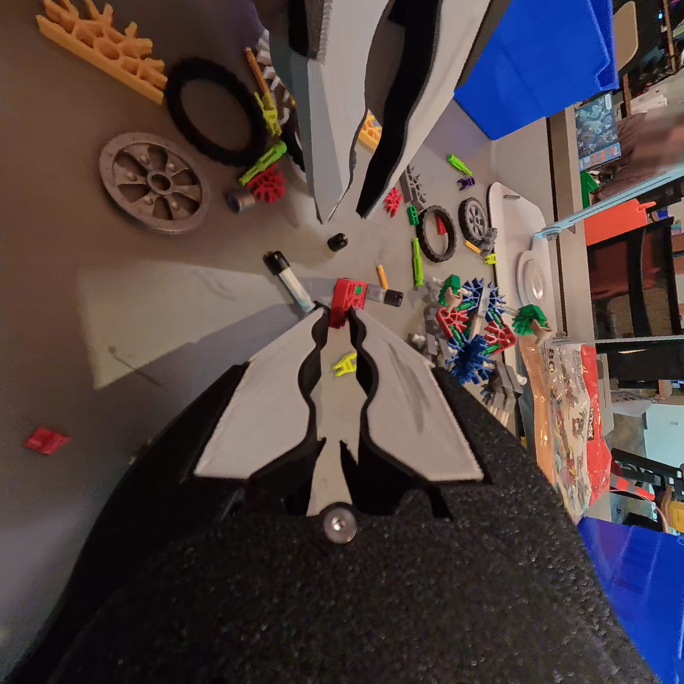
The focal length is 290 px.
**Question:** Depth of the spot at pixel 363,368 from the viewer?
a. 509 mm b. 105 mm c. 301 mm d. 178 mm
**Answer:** b

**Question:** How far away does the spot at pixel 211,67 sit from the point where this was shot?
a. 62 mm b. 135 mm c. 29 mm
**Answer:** b

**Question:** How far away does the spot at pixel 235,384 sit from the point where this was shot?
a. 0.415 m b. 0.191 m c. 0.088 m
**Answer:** c

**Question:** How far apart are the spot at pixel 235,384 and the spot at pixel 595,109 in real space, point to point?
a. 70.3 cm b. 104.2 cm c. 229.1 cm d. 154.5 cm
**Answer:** c

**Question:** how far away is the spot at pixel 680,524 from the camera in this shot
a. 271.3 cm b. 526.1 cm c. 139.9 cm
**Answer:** a

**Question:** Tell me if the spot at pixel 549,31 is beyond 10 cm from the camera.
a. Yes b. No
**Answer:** a

